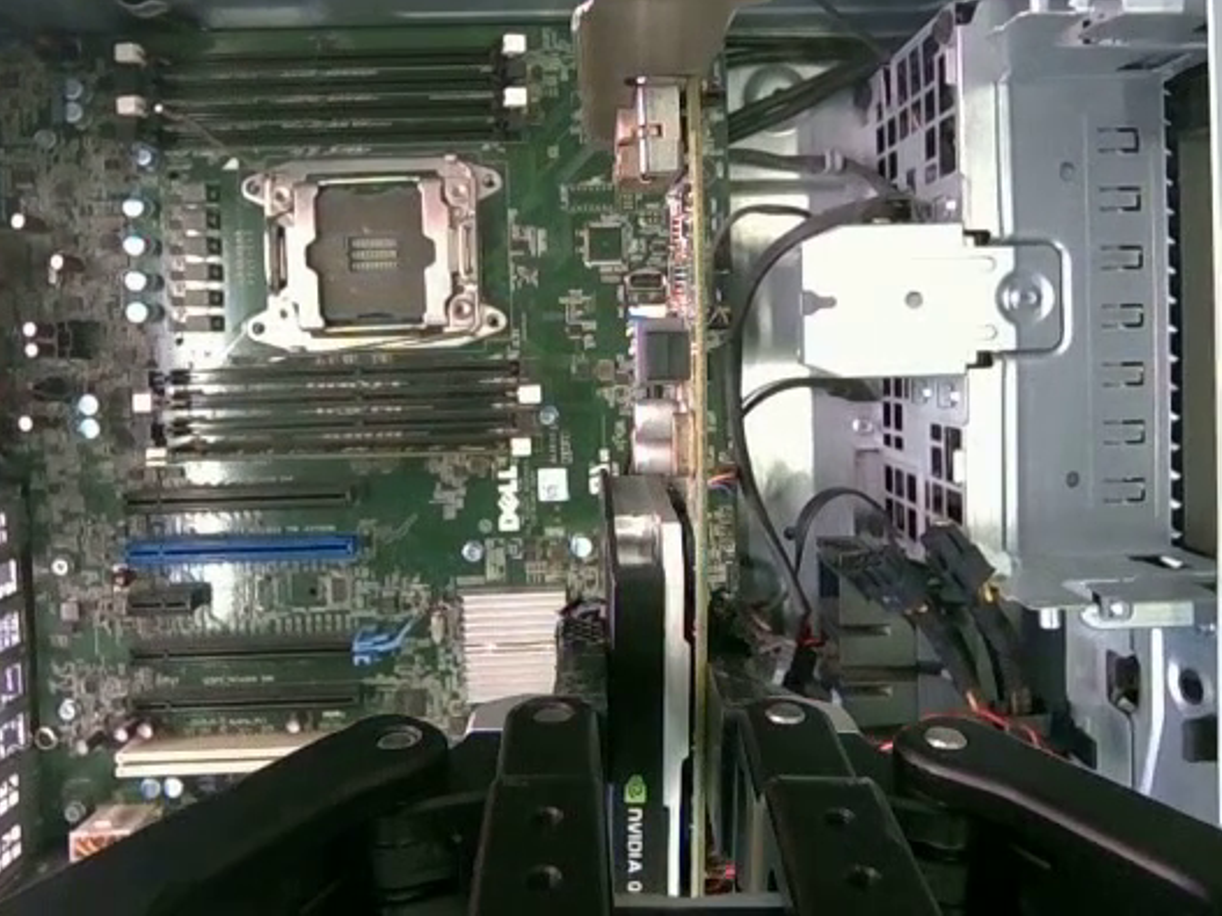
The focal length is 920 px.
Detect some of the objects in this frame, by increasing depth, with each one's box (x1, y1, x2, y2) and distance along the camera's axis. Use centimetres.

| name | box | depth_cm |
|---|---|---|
| black cable | [967, 601, 1032, 714] | 28.9 |
| black cable | [907, 612, 983, 703] | 29.0 |
| black cable | [726, 197, 897, 619] | 30.6 |
| black cable | [791, 487, 897, 568] | 35.3 |
| silver cpu socket | [243, 155, 508, 352] | 36.2 |
| silver heat sink | [461, 587, 568, 705] | 36.5 |
| black cable | [723, 35, 858, 70] | 38.0 |
| black cable | [726, 58, 877, 144] | 38.3 |
| black cable | [726, 146, 890, 192] | 38.3 |
| black cable | [742, 376, 874, 417] | 38.4 |

